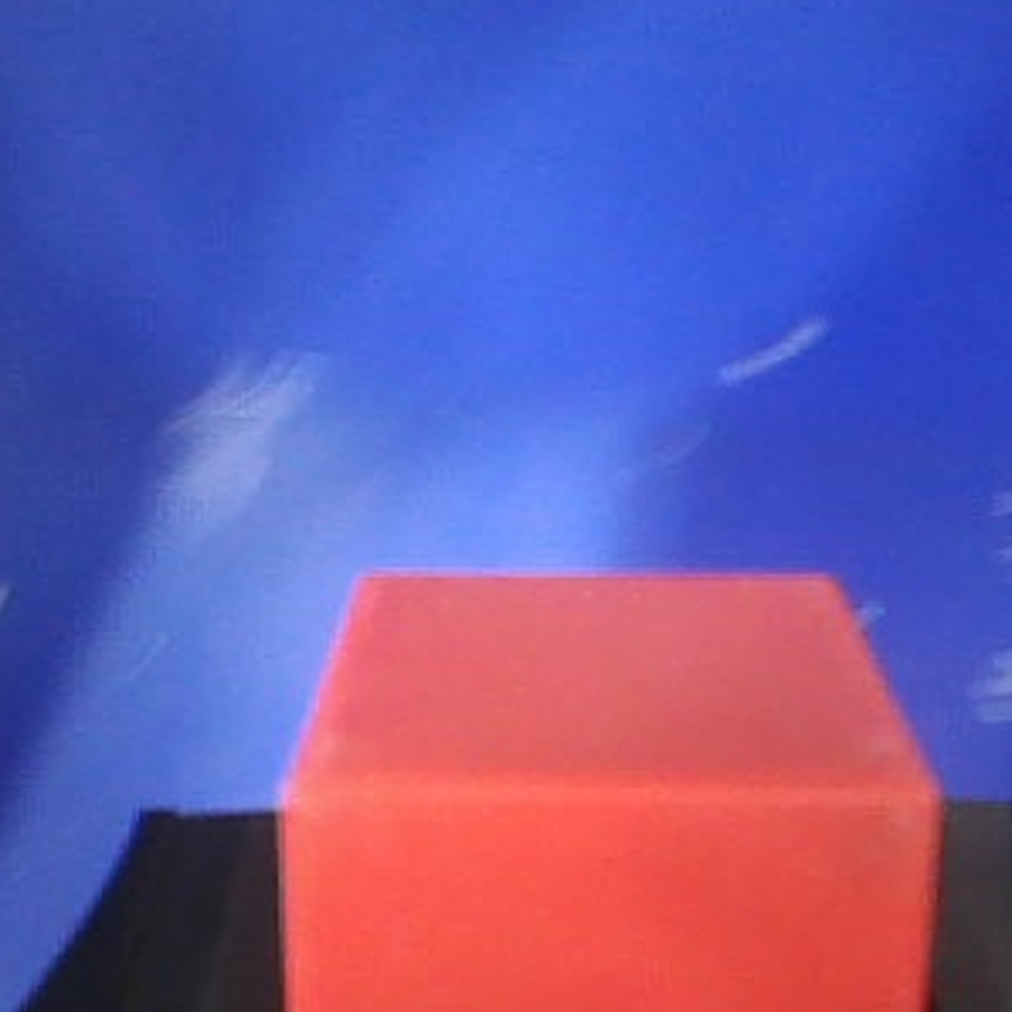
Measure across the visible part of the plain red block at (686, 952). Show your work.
Actual span ≈ 3.3 cm
Edges: (286, 952), (932, 952)
Span in pixels = 932 − 286 = 646 px
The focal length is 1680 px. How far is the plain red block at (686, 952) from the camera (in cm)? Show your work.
Distance = focal length × actual span ÷ span in pixels = 1680 × 3.3 ÷ 646 = 8.6 cm
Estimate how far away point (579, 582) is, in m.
0.119
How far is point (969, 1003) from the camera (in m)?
0.091
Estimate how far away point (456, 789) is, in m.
0.084
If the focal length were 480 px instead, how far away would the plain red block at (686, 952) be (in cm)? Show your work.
Distance = focal length × actual span ÷ span in pixels = 480 × 3.3 ÷ 646 = 2.5 cm
